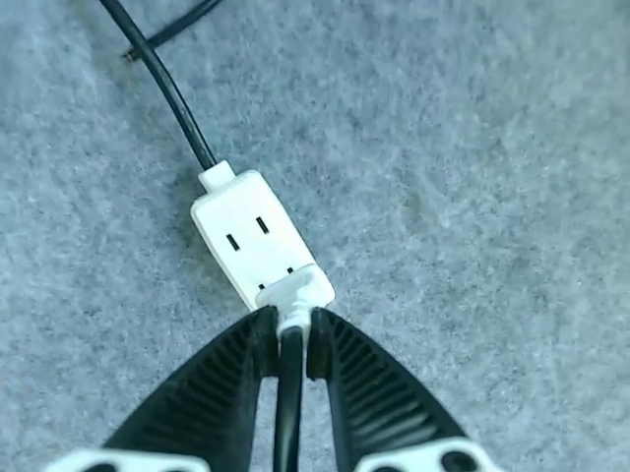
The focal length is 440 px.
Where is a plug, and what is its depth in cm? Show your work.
Position in the image: (250, 235)
Edge pixels: (212, 252), (282, 205)
Span in the image = sqrt((282 - 212)^2 + (252 - 205)^2) = 84 px
Physical span: about 3.0 cm
Depth = focal length * physical span / span in the image = 440 * 3.0 / 84 = 15.7 cm
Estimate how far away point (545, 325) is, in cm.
19.6
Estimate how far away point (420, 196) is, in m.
0.178
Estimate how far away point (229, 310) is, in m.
0.179
